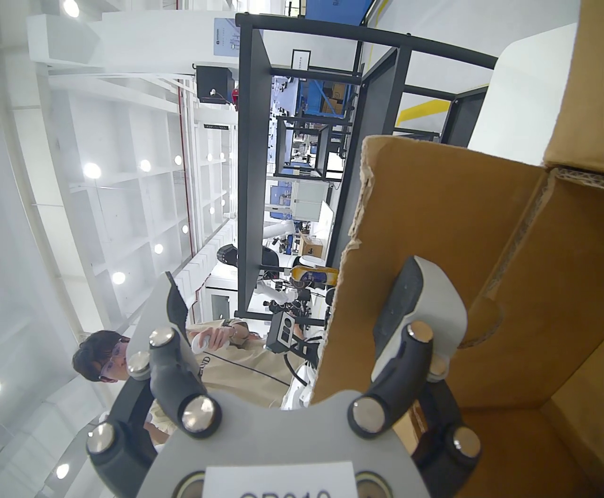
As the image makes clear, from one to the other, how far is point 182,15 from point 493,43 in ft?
11.42

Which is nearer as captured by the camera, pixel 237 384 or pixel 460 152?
pixel 460 152

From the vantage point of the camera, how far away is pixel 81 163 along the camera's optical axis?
3.20 meters

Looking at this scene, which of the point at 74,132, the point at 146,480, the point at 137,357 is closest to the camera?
the point at 146,480

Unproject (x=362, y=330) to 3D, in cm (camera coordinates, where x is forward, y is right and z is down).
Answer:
(13.5, 4.1, 4.9)

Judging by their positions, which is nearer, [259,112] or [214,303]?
[259,112]

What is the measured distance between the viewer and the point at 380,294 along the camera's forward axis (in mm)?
126

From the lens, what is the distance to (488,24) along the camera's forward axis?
3.275 feet

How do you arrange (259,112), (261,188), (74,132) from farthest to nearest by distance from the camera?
(74,132) → (261,188) → (259,112)

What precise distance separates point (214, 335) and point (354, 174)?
0.81 m

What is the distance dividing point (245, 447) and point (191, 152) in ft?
17.87

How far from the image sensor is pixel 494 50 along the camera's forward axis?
0.97 metres

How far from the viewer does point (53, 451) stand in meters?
2.82

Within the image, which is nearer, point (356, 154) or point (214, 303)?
point (356, 154)

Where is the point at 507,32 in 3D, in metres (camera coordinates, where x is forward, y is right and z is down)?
(0.892, 1.017, -1.027)

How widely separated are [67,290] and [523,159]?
16.226ft

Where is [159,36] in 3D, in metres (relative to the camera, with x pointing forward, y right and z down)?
(2.703, -1.711, -2.764)

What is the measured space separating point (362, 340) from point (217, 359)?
35.59 inches

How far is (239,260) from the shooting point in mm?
651

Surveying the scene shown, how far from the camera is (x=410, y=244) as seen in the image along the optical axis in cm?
11.7

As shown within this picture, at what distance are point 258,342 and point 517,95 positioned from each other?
1058 mm

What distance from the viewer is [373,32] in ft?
1.30

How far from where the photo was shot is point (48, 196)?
2.88 metres
